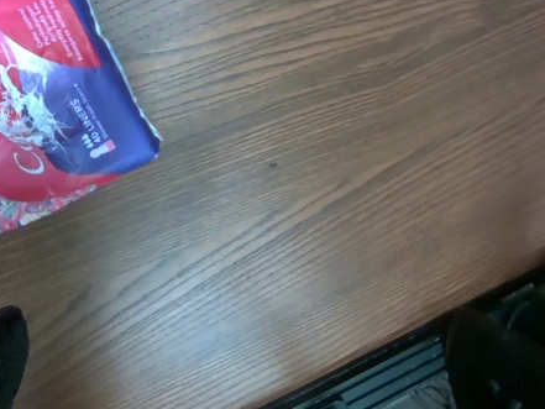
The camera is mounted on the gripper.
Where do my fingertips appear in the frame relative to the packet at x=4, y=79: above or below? Below.
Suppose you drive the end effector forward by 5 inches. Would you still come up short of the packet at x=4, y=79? Yes.
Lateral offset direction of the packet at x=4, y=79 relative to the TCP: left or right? Left.
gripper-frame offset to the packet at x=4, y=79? 5.1 inches to the left, 1.1 inches up, 6.4 inches forward.
